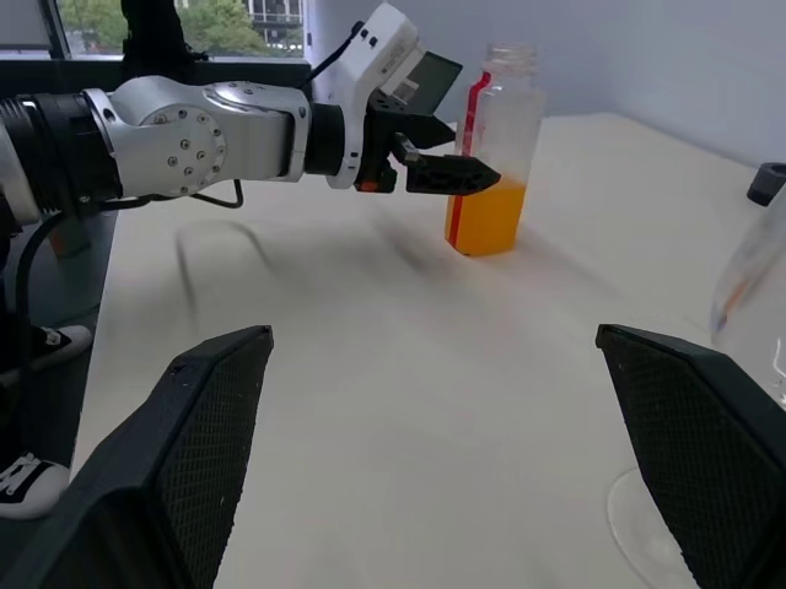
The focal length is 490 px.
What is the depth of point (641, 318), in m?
0.35
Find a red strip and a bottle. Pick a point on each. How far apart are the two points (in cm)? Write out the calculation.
Red strip: at (484, 80), depth ≈ 35.9 cm
Bottle: at (500, 125), depth ≈ 36.8 cm
Difference in the image plane ≈ 3.4 cm
Depth difference = 36.8 − 35.9 = 0.9 cm
Distance = √(difference in the image plane² + depth difference²) = √(3.4² + 0.9²) = 3.5 cm
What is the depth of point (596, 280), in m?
0.40
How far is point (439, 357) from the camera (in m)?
0.31
